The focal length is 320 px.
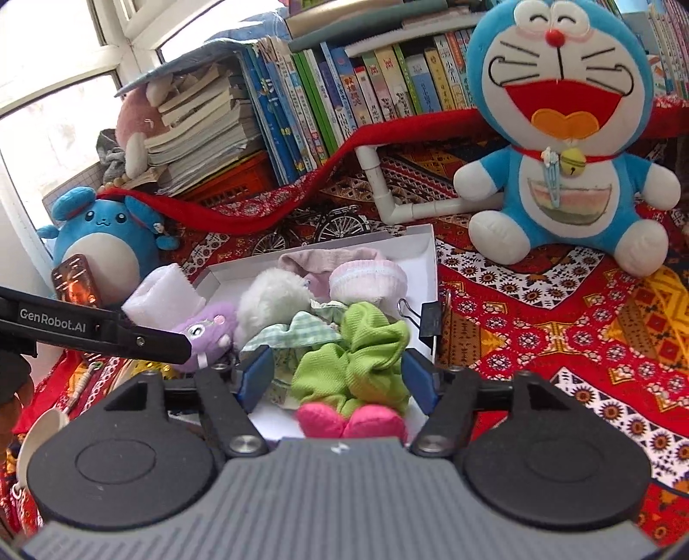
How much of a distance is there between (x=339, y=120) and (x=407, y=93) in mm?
100

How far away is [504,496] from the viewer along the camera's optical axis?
39 mm

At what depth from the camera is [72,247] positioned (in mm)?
374

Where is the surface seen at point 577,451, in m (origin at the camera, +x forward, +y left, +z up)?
(0.045, -0.048, -0.036)

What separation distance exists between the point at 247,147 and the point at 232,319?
262 millimetres

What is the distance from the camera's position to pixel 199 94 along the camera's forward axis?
0.40 metres

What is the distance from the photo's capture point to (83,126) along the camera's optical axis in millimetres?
487

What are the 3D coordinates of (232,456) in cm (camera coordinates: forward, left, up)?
(5.3, 2.1, -3.6)

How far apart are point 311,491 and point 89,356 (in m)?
0.53

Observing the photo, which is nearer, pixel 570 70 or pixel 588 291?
pixel 570 70

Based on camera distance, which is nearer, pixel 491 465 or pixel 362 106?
pixel 491 465

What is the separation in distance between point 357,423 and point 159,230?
47.0 centimetres

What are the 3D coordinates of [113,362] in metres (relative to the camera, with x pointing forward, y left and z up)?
(0.356, 0.319, -0.122)

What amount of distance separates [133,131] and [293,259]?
1.335 ft

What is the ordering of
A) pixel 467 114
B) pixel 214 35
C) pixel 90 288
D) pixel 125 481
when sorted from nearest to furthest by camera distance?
1. pixel 125 481
2. pixel 467 114
3. pixel 90 288
4. pixel 214 35

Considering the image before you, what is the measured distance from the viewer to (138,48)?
1.775 ft

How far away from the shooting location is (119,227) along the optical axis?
423 millimetres

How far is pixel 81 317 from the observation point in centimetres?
11.2

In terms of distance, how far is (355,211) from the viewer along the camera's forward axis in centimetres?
42.2

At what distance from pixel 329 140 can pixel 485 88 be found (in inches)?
9.86

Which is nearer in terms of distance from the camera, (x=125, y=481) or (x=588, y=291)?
(x=125, y=481)

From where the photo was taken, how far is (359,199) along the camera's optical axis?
446mm

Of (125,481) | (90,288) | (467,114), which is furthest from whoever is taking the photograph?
(90,288)
